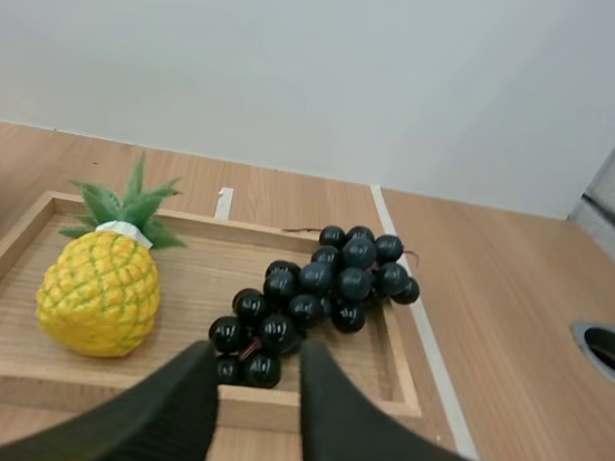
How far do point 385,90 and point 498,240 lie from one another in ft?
0.643

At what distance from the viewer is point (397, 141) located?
472 millimetres

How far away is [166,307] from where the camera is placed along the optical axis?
0.905 feet

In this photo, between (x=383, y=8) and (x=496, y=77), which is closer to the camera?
(x=383, y=8)

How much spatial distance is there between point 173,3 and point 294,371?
339 mm

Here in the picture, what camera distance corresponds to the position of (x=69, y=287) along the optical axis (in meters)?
0.205

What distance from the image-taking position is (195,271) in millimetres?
309

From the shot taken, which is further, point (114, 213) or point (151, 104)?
point (151, 104)

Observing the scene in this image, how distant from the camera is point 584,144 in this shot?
486 mm

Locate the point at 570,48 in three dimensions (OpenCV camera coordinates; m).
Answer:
(0.262, -0.181, 0.429)

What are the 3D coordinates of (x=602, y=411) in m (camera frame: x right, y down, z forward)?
(0.201, 0.124, 0.289)

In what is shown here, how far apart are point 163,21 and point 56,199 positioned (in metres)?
0.194

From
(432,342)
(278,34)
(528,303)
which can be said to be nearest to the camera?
(432,342)

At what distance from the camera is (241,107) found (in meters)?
0.446

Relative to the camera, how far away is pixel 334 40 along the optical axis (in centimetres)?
41.5

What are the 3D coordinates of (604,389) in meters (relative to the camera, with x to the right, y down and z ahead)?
(0.215, 0.115, 0.307)

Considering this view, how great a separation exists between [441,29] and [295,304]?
12.56 inches

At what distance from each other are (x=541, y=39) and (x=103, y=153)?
0.448 meters

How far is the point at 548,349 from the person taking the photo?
0.329 meters

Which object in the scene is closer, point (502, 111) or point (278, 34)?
point (278, 34)

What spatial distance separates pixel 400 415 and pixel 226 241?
7.33 inches

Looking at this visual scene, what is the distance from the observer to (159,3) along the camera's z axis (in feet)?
1.286

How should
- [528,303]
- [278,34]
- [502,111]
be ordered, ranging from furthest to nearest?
[502,111] → [278,34] → [528,303]
